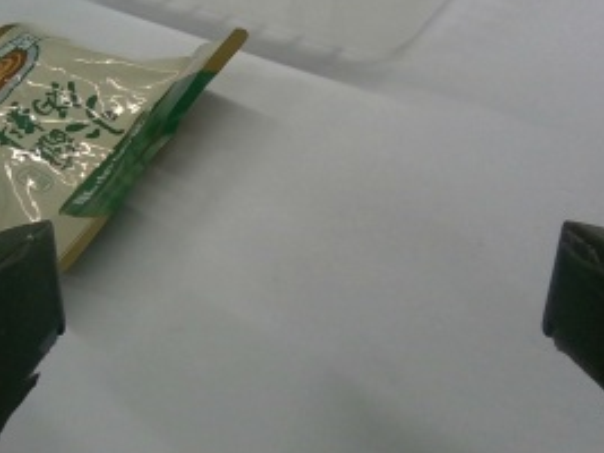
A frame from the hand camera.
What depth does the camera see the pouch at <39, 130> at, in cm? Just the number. 21.3
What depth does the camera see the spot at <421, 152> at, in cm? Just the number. 20.8
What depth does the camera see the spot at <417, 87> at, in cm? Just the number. 23.5
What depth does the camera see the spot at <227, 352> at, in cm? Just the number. 15.9
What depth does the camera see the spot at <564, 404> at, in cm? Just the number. 14.7
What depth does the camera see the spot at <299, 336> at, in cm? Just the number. 16.1
